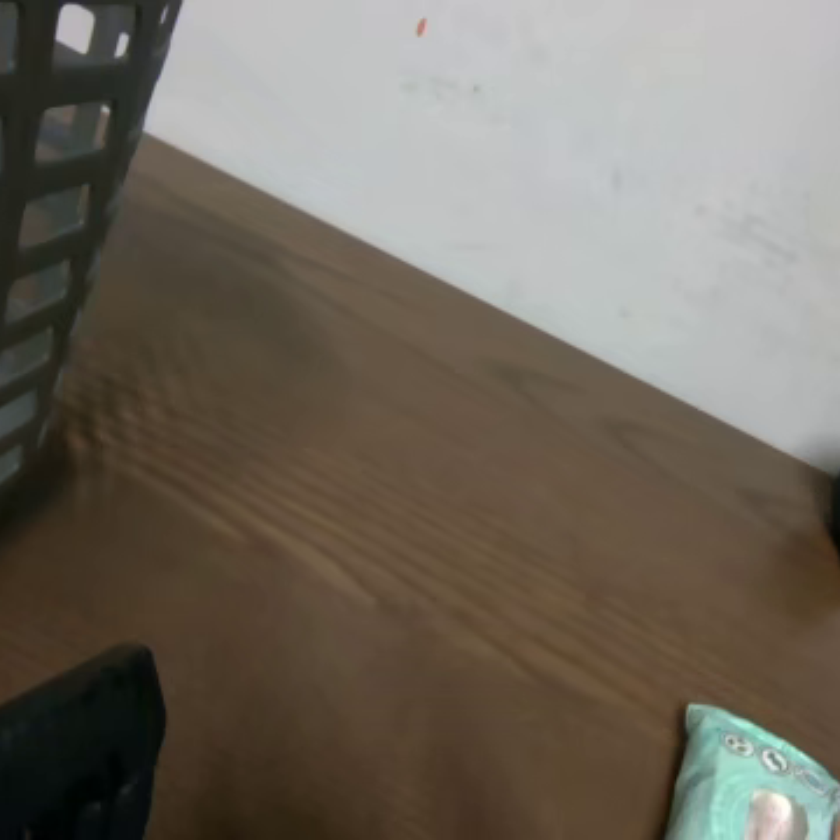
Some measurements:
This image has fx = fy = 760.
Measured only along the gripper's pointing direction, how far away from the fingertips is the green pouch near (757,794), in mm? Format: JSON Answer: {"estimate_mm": 123}
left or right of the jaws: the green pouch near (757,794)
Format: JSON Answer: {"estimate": "right"}
